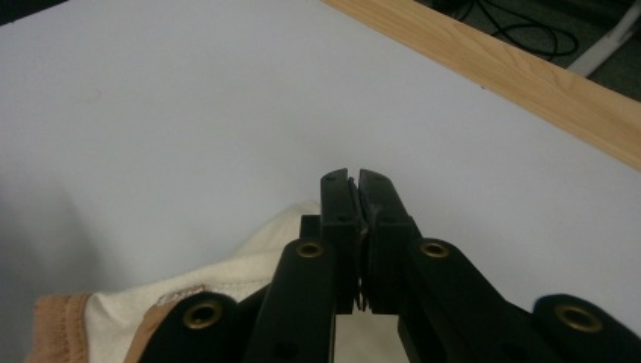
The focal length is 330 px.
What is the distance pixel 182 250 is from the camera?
193mm

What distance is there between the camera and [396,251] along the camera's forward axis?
7.9 cm

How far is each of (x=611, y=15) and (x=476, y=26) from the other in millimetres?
557

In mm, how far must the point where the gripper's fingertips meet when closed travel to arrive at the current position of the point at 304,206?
94

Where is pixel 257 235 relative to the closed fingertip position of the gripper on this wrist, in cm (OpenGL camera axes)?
(-4.5, -2.5, -8.1)

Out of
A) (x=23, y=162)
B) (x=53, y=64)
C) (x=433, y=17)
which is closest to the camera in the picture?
(x=23, y=162)

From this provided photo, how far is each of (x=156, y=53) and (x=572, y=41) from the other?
1584mm

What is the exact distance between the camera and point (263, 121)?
249 millimetres

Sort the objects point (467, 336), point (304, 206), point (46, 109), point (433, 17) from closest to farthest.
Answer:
point (467, 336) → point (304, 206) → point (46, 109) → point (433, 17)

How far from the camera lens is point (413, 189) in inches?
8.29

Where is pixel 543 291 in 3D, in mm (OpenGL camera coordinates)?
(119, -58, -173)

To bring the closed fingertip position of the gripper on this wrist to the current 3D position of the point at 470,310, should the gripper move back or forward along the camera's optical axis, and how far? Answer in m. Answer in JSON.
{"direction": "back", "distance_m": 0.057}

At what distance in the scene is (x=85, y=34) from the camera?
0.326 metres

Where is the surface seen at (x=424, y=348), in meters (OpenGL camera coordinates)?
(0.021, -0.033, -0.065)

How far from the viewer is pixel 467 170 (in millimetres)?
217

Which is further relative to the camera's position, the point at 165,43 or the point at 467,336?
the point at 165,43

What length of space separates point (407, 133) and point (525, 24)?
1.522 meters

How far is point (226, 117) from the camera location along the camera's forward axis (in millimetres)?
254

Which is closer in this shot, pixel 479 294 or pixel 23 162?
pixel 479 294

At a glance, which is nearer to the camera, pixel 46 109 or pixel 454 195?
pixel 454 195

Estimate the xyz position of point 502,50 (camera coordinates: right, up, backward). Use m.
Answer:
(0.179, 0.128, -0.320)

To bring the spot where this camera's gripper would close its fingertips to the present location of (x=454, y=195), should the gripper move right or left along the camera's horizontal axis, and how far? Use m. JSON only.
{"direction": "right", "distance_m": 0.076}

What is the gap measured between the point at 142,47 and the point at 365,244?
12.62 inches

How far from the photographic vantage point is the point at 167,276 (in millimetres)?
185

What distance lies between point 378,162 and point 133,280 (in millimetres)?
165

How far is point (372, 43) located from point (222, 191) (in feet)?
0.633

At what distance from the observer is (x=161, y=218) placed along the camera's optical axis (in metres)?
0.206
